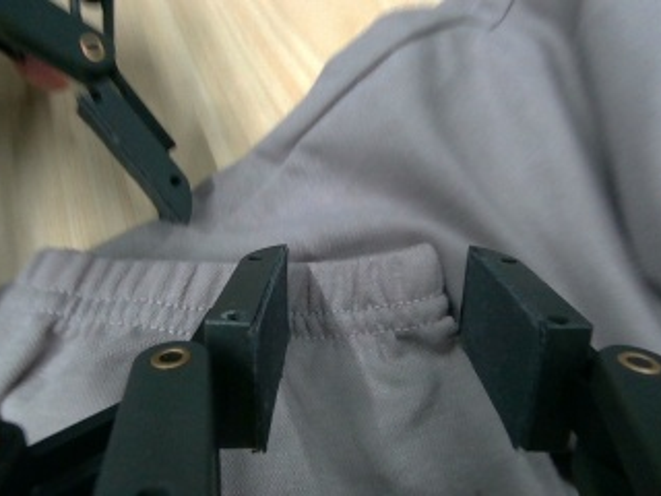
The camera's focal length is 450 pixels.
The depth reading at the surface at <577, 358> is 68 mm.
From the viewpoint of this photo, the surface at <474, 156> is 130 mm away.
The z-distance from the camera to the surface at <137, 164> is 116 mm.
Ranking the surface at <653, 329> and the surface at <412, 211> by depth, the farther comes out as the surface at <412, 211>.
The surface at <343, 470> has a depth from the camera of 91 mm.
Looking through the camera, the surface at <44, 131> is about 162 mm away.
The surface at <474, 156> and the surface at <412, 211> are 26 mm apart.
